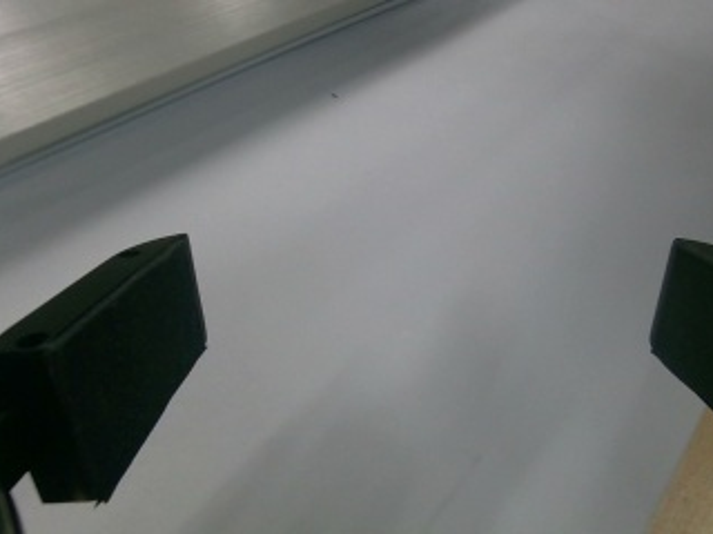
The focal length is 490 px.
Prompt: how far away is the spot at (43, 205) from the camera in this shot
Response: 19 cm.

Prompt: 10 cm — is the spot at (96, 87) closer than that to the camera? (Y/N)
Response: N.

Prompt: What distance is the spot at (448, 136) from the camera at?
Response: 22 cm.

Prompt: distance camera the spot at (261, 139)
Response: 21 cm.

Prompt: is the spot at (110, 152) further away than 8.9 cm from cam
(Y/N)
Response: Y.

